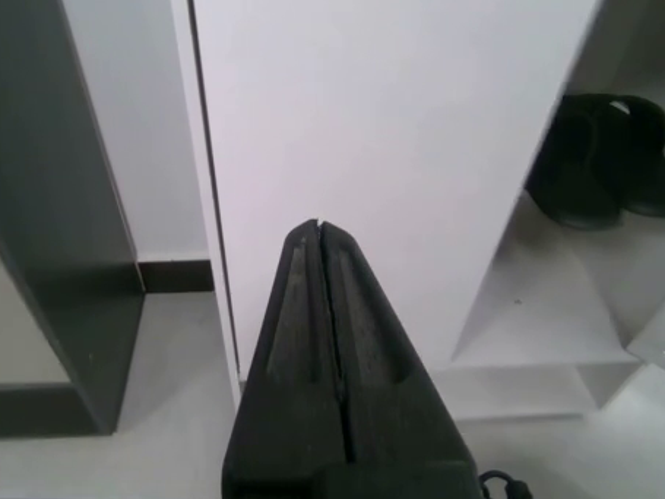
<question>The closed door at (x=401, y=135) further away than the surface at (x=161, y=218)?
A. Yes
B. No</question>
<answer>B</answer>
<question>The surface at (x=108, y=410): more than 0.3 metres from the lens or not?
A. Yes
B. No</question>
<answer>A</answer>
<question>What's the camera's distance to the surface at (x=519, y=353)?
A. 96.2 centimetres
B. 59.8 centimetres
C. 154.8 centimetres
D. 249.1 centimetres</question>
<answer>B</answer>
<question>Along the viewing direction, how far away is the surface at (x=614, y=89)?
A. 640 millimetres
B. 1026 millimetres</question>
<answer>A</answer>
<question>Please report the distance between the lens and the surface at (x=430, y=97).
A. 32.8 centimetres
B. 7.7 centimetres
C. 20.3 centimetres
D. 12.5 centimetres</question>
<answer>A</answer>
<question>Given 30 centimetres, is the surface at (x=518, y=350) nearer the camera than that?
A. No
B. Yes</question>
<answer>A</answer>
